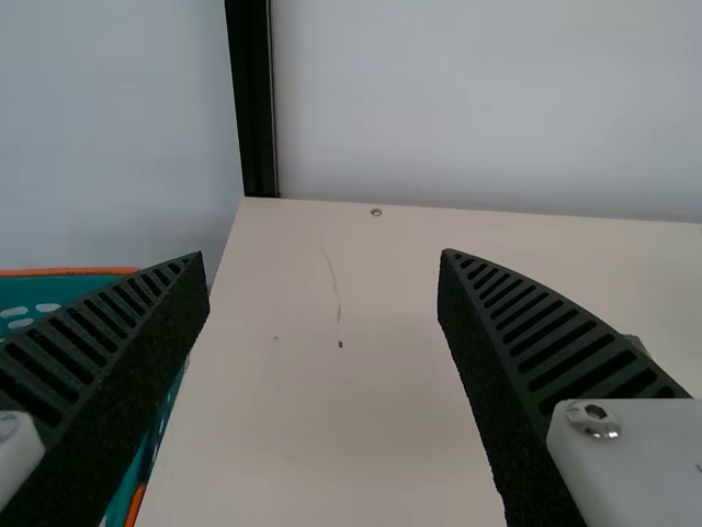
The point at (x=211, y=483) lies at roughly 29.1 centimeters from the camera.
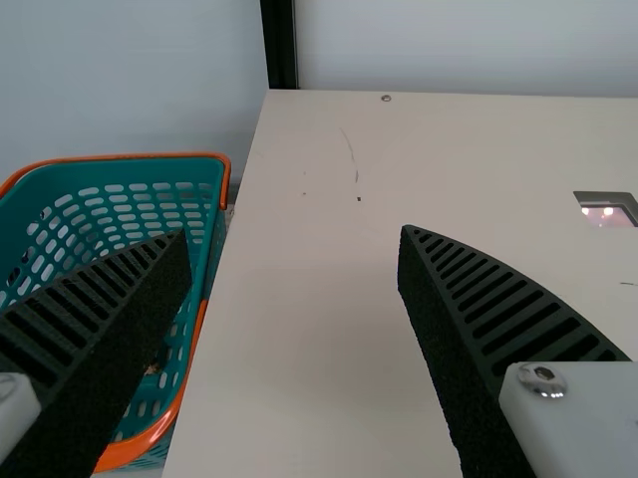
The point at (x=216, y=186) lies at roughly 45.8 centimeters from the camera.
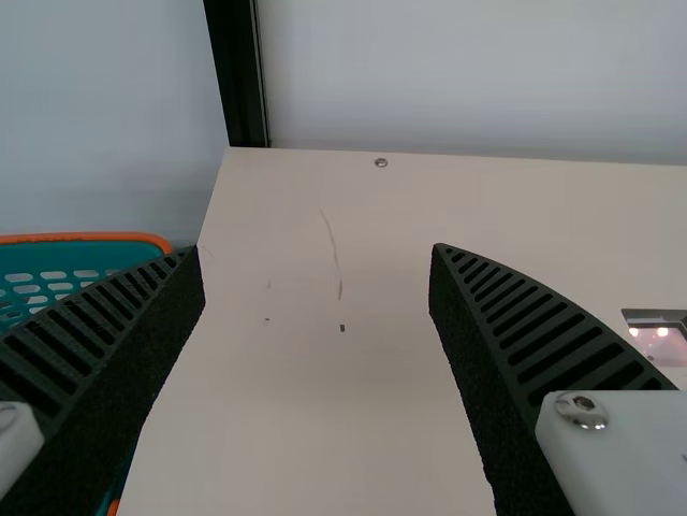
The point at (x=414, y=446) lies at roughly 27.1 centimeters from the camera.
